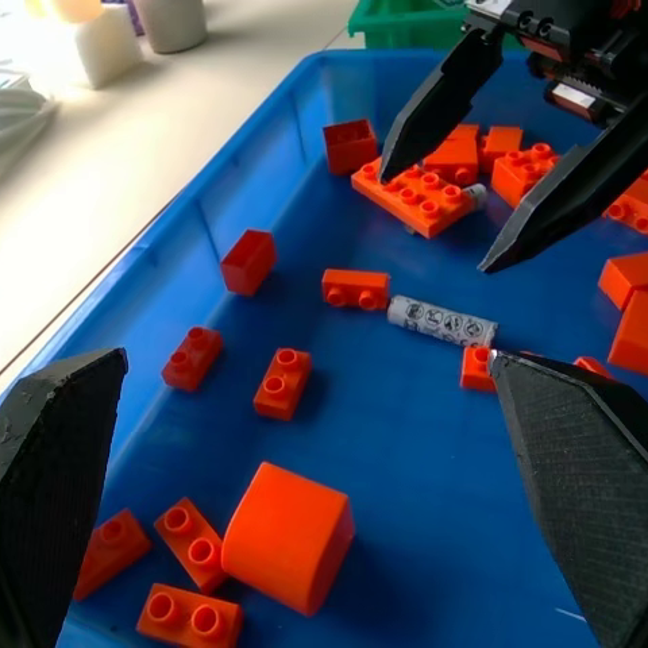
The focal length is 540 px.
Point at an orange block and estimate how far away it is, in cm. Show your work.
Pixel: (184, 529)
Edges: (170, 509), (222, 581)
Apparent size = √((222 - 170)² + (581 - 509)²) = 89 px
True size ≈ 3.1 cm
Depth = focal length · true size / apparent size = 540 · 3.1 / 89 = 18.8 cm
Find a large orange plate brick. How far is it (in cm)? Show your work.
Pixel: (289, 533)
Edges: (262, 591), (316, 484)
Apparent size = √((316 - 262)² + (591 - 484)²) = 120 px
True size ≈ 3.5 cm
Depth = focal length · true size / apparent size = 540 · 3.5 / 120 = 15.8 cm
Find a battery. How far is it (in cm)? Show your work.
Pixel: (454, 327)
Edges: (388, 307), (493, 338)
Apparent size = √((493 - 388)² + (338 - 307)²) = 109 px
True size ≈ 4.5 cm
Depth = focal length · true size / apparent size = 540 · 4.5 / 109 = 22.3 cm
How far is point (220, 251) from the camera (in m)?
0.268
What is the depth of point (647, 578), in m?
0.060
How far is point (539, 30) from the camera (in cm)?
18.7
